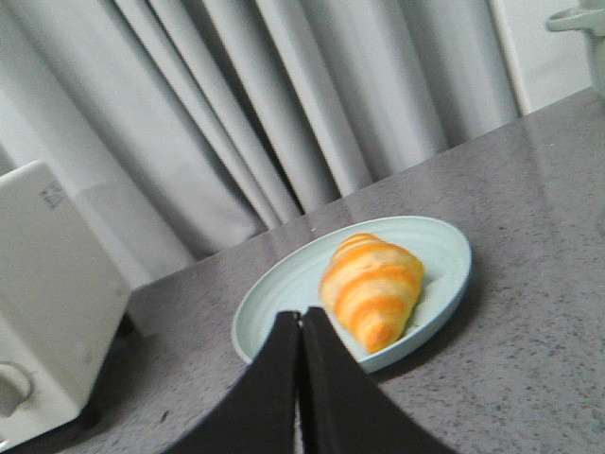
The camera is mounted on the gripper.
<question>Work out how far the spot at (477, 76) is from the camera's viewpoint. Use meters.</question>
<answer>approx. 0.61 m</answer>
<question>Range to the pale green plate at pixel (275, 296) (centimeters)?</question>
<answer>approx. 44 cm</answer>
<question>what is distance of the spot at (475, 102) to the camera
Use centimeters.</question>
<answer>approx. 63 cm</answer>
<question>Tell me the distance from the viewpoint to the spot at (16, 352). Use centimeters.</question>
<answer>approx. 34 cm</answer>
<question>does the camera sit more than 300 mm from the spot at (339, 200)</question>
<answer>yep</answer>
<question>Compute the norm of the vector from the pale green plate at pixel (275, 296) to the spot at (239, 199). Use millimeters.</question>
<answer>approx. 244 mm</answer>
